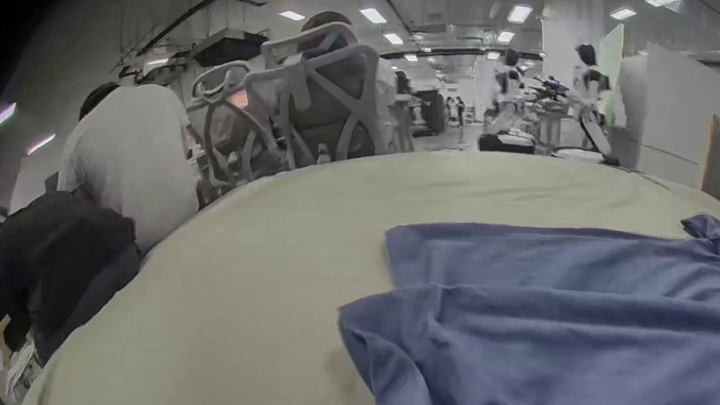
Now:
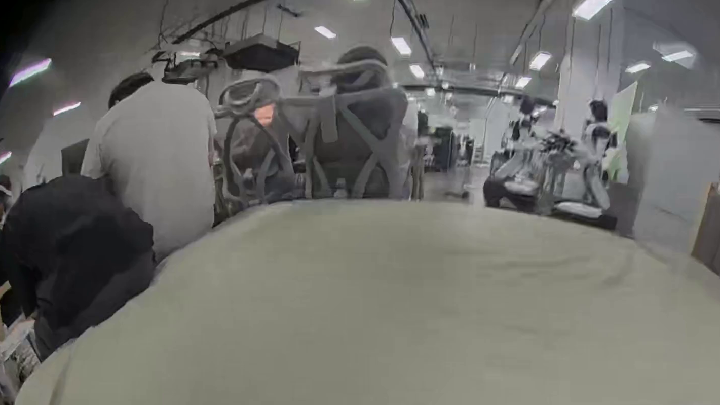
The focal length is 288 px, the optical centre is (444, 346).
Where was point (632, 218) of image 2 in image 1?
[634, 160]
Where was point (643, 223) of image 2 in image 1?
[647, 163]
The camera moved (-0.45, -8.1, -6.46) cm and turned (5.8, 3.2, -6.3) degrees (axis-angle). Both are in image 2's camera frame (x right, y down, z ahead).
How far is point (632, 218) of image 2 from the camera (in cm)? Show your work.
Match in image 1: (634, 160)
Lens distortion: too large to triangulate
Depth ≈ 264.2 cm
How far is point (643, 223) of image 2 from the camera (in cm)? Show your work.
Match in image 1: (647, 163)
Lens distortion: too large to triangulate
Depth ≈ 256.3 cm
